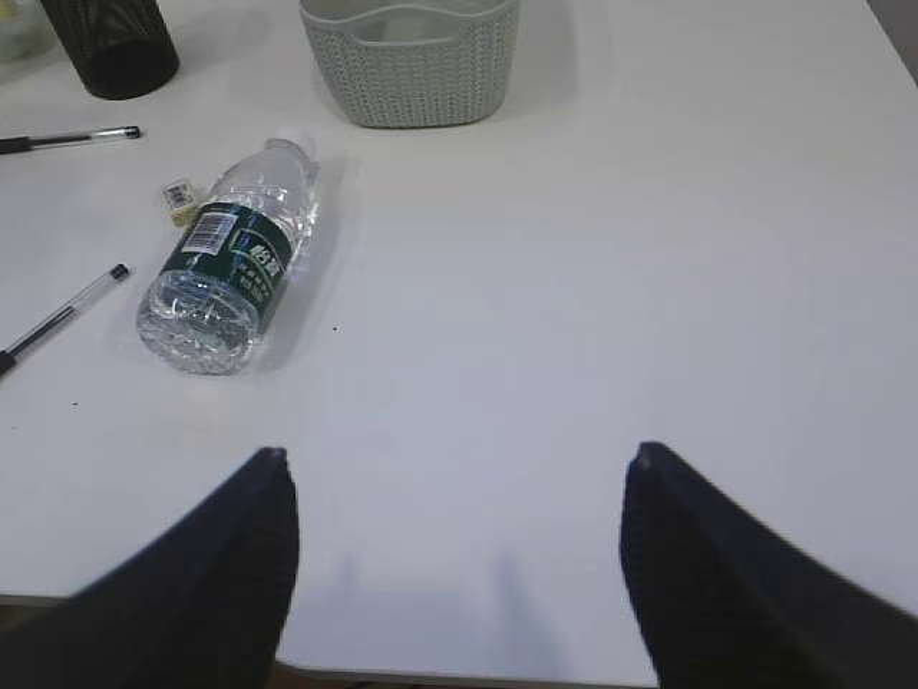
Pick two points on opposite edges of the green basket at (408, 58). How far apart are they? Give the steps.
Actual size: about 13.8 cm
Edge pixels: (316, 64), (511, 64)
Apparent size = 511 - 316 = 195 px
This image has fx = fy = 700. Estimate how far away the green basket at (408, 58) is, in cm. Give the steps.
Distance = focal length * actual size / apparent size = 700 * 13.8 / 195 = 49.5 cm
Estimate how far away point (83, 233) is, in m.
0.484
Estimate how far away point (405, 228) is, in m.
0.467
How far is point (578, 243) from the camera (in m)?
0.448
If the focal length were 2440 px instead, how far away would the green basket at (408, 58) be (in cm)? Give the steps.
Distance = focal length * actual size / apparent size = 2440 * 13.8 / 195 = 172.7 cm
